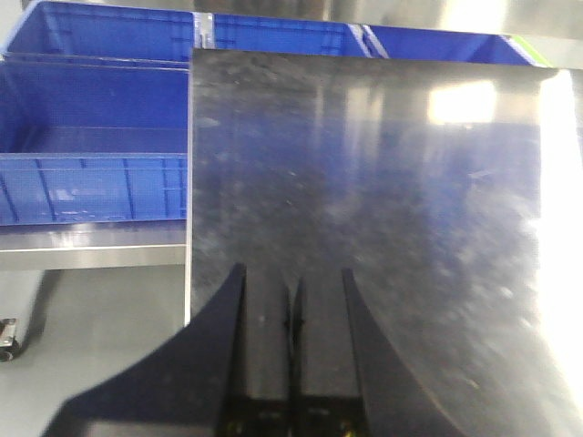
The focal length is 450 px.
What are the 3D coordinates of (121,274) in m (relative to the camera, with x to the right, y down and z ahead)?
(-0.424, 0.203, 1.203)

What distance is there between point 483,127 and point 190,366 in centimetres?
48.3

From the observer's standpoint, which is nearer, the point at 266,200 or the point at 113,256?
the point at 266,200

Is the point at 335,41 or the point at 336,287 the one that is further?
the point at 335,41

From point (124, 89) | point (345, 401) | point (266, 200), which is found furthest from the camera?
point (124, 89)

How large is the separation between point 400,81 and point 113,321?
901 millimetres

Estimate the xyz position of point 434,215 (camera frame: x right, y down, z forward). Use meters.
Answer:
(0.127, 0.014, 0.374)

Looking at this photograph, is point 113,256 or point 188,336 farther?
point 113,256

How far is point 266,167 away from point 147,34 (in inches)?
40.00

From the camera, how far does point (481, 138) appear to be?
18.45 inches

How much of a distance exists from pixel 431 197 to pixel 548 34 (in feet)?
1.17

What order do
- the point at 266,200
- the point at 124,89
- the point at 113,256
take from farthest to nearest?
the point at 124,89
the point at 113,256
the point at 266,200

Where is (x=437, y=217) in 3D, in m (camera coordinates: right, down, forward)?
(0.130, 0.015, 0.373)

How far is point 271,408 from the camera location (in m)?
0.08

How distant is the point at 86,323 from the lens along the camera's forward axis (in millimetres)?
1091

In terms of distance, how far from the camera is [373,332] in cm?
9.0

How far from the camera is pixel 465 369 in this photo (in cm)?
27.1

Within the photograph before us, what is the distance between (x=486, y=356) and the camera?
0.28 meters

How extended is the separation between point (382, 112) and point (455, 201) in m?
0.14

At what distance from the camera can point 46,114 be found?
102.3 cm

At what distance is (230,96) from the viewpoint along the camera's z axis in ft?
1.57

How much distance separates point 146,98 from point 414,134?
739 millimetres

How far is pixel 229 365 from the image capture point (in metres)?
0.07
